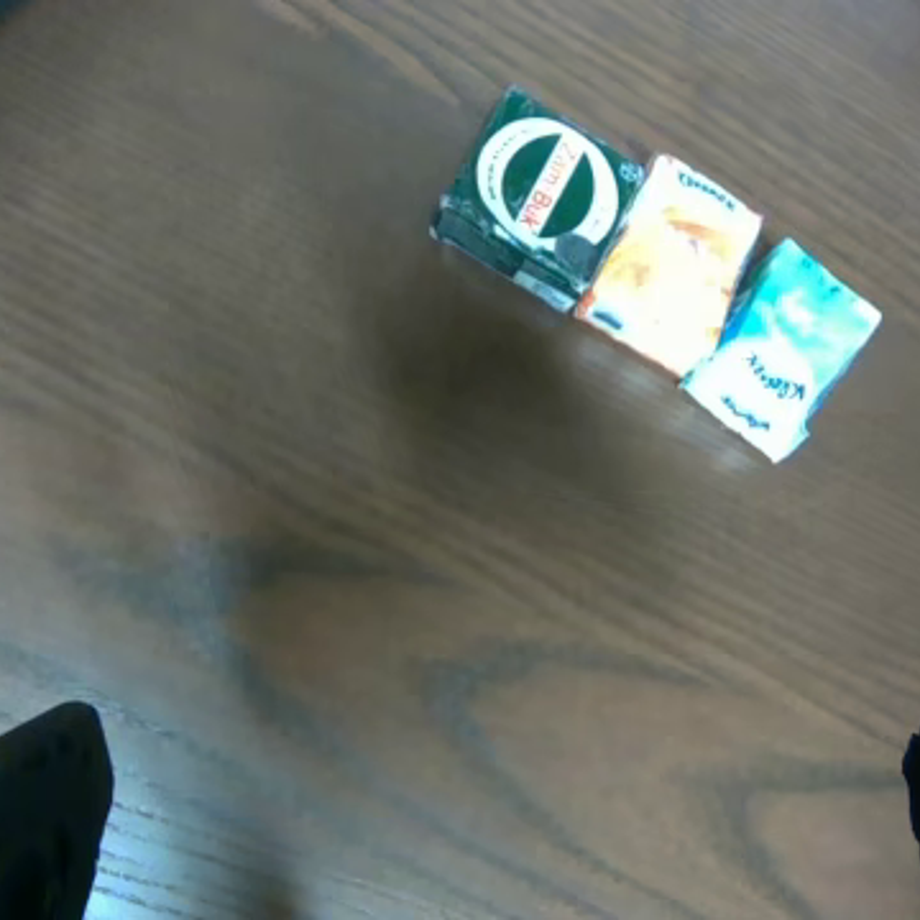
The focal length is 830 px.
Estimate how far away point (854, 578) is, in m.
0.337
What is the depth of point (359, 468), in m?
0.288
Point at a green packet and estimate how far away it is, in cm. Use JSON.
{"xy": [532, 205], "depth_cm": 30.5}
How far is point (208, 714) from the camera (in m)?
0.255
